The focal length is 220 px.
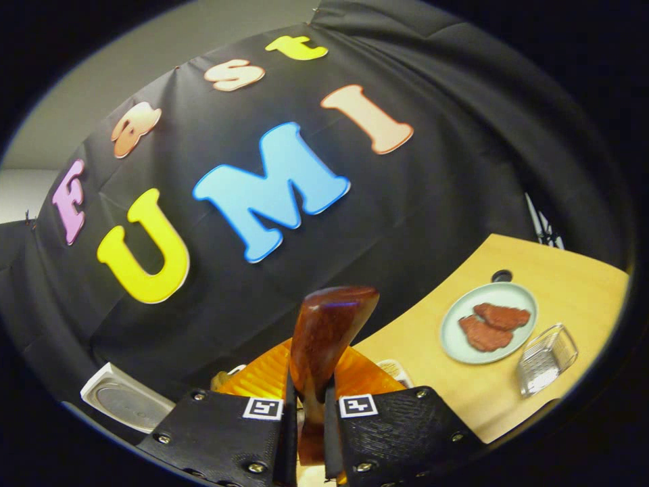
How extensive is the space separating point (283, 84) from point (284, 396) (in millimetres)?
796

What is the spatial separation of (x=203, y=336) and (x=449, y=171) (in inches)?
36.55

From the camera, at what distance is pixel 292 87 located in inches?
20.21

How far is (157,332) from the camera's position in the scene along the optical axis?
0.469 meters

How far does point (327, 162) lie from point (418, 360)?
573 millimetres

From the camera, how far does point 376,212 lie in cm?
56.4

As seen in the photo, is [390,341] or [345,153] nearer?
[390,341]

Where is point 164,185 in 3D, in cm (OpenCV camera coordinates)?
(-44.6, -19.1, 46.9)

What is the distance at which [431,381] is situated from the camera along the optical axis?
0.917 feet

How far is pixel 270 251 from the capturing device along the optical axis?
535 millimetres

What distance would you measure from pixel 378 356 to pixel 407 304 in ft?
0.750

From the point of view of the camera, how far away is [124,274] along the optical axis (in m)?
0.434

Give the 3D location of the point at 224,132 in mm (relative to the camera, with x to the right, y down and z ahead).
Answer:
(-277, -361, 492)

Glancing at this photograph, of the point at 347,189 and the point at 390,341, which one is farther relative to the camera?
the point at 347,189

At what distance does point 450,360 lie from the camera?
29.5cm

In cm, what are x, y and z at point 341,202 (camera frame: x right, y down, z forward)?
(4.4, -12.0, 55.3)

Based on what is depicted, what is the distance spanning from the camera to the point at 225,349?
0.518 meters

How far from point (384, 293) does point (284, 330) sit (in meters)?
0.304

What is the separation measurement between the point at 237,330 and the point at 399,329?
43.1 centimetres

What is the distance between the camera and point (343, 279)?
56.8 centimetres
